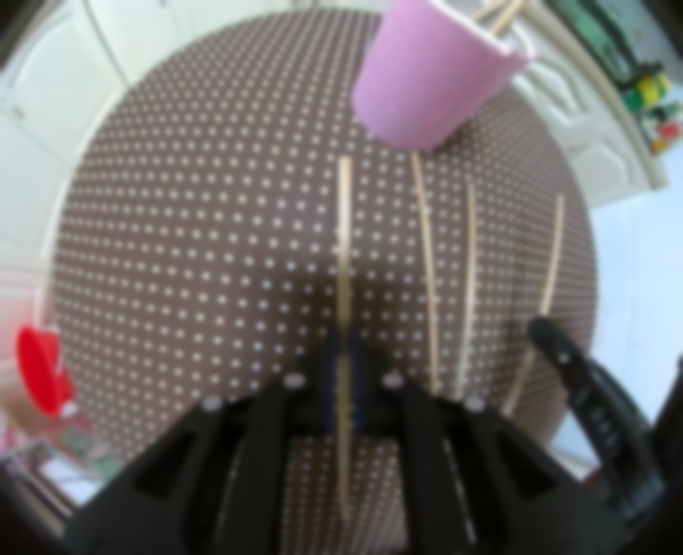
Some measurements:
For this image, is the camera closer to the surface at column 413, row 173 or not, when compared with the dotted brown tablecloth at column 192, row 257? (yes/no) No
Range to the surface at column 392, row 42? The estimated depth of the surface at column 392, row 42 from the camera is 8.8 cm.
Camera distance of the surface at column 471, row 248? Relative to the camera, the surface at column 471, row 248 sits at a depth of 15.6 cm.
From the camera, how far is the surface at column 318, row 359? The distance between the camera and the surface at column 318, row 359 comes out to 9.1 cm.
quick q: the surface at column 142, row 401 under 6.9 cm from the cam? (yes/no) No
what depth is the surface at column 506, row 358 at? The distance from the camera to the surface at column 506, row 358 is 15.5 cm.
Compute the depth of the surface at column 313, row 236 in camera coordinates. Relative to the camera, the surface at column 313, row 236 sits at a depth of 13.5 cm.
